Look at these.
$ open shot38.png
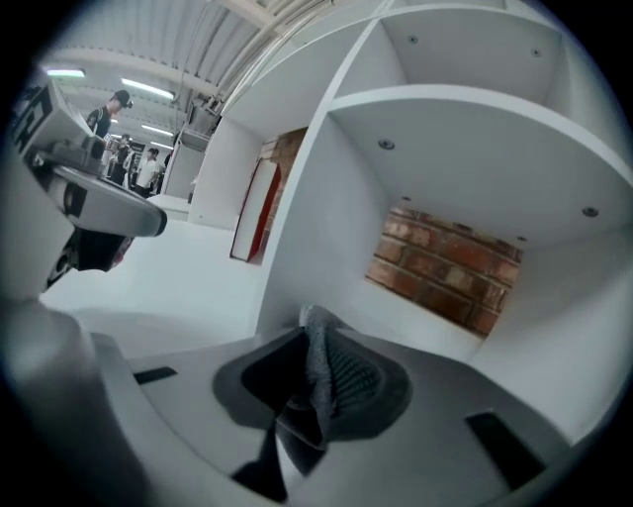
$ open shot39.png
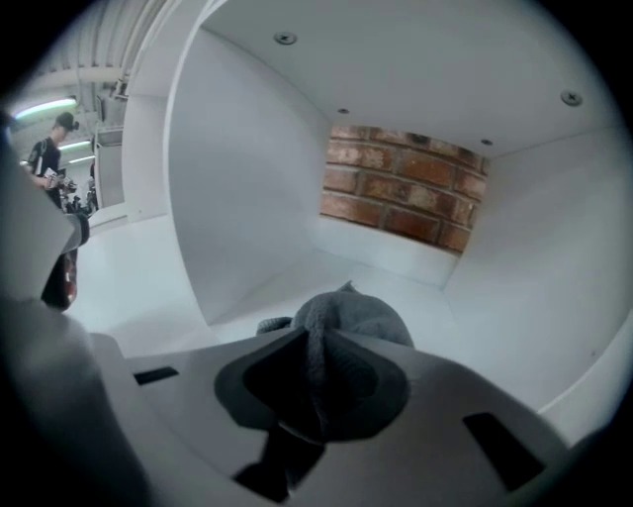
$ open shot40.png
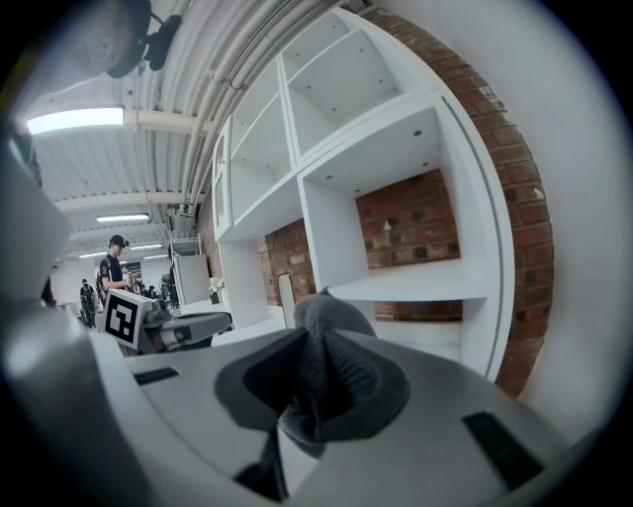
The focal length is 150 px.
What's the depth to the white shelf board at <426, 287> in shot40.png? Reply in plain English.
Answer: Approximately 0.181 meters.
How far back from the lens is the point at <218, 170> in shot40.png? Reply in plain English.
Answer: 0.699 meters.
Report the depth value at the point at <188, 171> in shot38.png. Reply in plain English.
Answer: I'd estimate 1.691 meters.
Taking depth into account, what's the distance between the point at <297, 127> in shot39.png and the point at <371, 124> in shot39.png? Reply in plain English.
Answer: That's roughly 0.121 meters.
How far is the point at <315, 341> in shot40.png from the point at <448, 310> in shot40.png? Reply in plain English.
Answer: Estimated: 0.506 meters.
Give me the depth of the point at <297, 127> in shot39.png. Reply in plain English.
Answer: Roughly 0.140 meters.
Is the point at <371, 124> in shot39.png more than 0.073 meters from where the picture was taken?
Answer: Yep.
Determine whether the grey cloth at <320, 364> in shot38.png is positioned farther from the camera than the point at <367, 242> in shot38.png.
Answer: Nope.
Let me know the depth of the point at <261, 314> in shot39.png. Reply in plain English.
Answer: About 0.145 meters from the camera.
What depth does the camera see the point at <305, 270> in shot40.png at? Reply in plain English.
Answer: Around 0.754 meters.
